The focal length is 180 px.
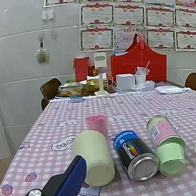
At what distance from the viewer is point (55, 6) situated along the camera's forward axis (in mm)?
1325

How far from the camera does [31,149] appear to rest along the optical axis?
0.474 m

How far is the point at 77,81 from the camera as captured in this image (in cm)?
133.1

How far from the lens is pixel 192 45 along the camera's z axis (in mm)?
1454

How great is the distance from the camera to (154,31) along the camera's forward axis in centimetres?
141.4

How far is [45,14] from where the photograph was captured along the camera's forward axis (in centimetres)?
133.7

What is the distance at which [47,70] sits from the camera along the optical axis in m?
1.446

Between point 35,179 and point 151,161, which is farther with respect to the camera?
point 35,179

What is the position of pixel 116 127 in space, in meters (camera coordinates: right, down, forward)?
(0.057, 0.096, 0.572)

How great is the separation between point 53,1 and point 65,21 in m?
0.221

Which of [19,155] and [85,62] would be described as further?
[85,62]

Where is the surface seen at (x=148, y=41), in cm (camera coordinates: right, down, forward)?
(41.0, -48.5, 143.4)

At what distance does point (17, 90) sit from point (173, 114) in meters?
1.302

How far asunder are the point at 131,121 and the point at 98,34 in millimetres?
996

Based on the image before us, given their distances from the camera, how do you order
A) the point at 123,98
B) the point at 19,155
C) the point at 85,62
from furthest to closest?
the point at 85,62, the point at 123,98, the point at 19,155

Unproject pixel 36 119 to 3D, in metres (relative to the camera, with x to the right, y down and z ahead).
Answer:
(-0.557, 0.177, 1.534)

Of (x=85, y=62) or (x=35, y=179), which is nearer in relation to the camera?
(x=35, y=179)

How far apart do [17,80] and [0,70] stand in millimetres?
199

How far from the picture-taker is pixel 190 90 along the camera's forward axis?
956mm

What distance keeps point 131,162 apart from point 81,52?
4.083 ft

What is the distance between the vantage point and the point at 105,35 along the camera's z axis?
4.621 feet

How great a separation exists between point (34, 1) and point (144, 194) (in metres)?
1.547

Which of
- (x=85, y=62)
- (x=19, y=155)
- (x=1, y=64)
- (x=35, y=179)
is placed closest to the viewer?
(x=35, y=179)
